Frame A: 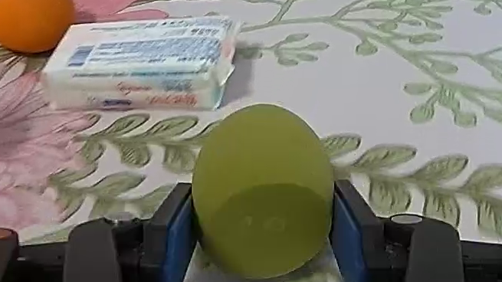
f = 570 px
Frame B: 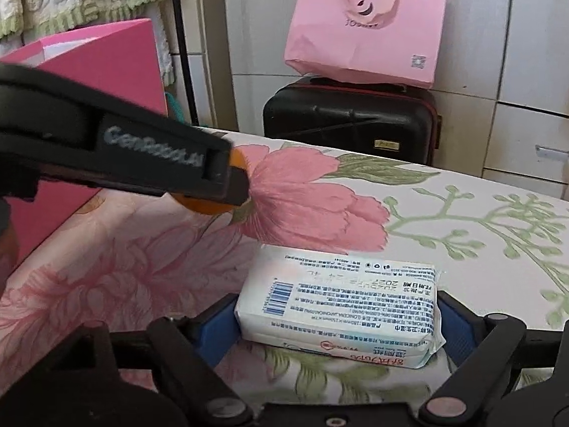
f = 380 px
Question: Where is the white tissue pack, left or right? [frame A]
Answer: left

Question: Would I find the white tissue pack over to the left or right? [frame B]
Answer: right

